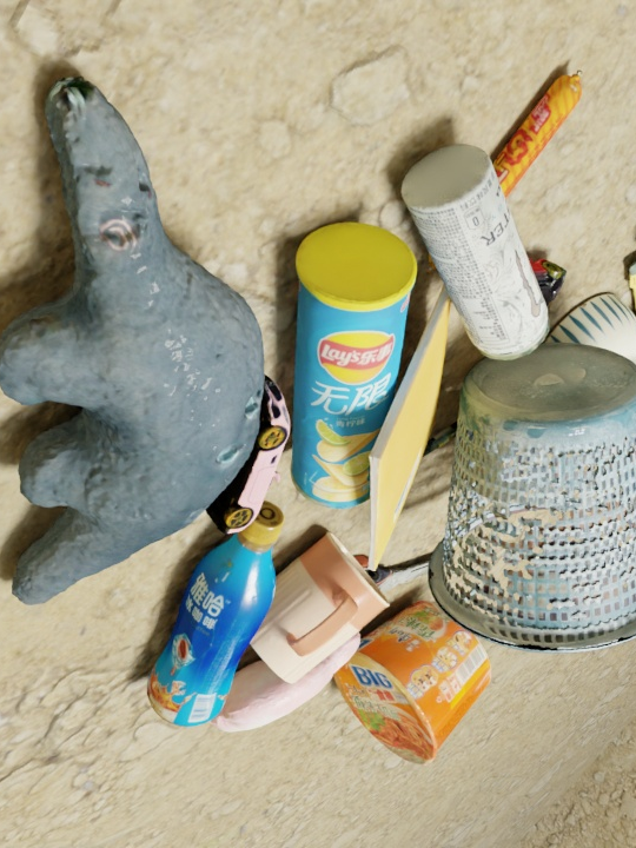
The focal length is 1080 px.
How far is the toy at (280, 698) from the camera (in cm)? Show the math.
Edges: (214, 720), (358, 648)
True size across the line of sight ≈ 14.7 cm
Size in pixels = √((358 − 214)² + (720 − 648)²) = 161 px
Distance from the camera = focal length × true size ÷ size in pixels = 1080 × 14.7 ÷ 161 = 98.6 cm
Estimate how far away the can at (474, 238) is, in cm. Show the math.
Edges: (435, 151), (515, 358)
True size across the line of sight ≈ 14.4 cm
Size in pixels = √((515 − 435)² + (358 − 151)²) = 222 px
Distance from the camera = focal length × true size ÷ size in pixels = 1080 × 14.4 ÷ 222 = 70.1 cm
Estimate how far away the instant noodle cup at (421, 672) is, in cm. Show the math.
Edges: (458, 624), (373, 737)
True size across the line of sight ≈ 15.0 cm
Size in pixels = √((458 − 373)² + (737 − 624)²) = 141 px
Distance from the camera = focal length × true size ÷ size in pixels = 1080 × 15.0 ÷ 141 = 114.9 cm
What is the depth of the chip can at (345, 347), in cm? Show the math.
Edges: (356, 222), (347, 508)
True size across the line of sight ≈ 18.9 cm
Size in pixels = √((356 − 347)² + (508 − 222)²) = 286 px
Distance from the camera = focal length × true size ÷ size in pixels = 1080 × 18.9 ÷ 286 = 71.4 cm
